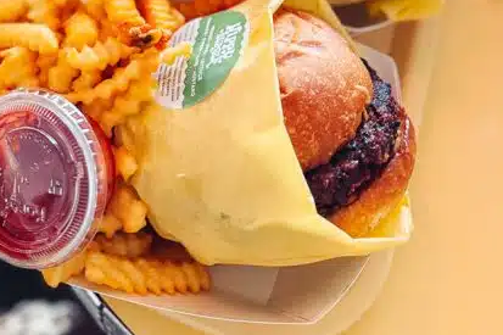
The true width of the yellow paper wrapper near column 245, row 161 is 10.7 cm.
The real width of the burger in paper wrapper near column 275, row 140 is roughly 10.5 cm.
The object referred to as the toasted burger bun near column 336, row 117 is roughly 9.4 cm long.
